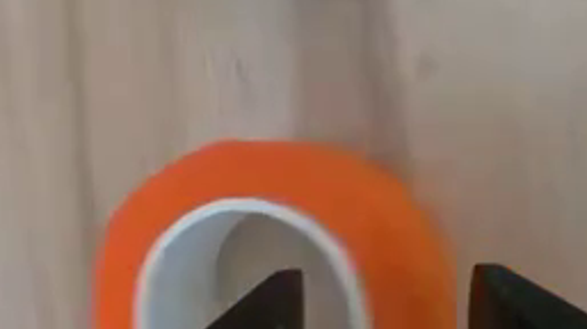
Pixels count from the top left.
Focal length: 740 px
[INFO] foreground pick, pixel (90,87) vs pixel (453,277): pixel (453,277)
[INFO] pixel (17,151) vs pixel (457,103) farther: pixel (17,151)
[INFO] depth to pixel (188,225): 5 inches
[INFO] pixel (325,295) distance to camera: 6 inches
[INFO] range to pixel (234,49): 6 inches
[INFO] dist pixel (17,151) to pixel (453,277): 4 inches
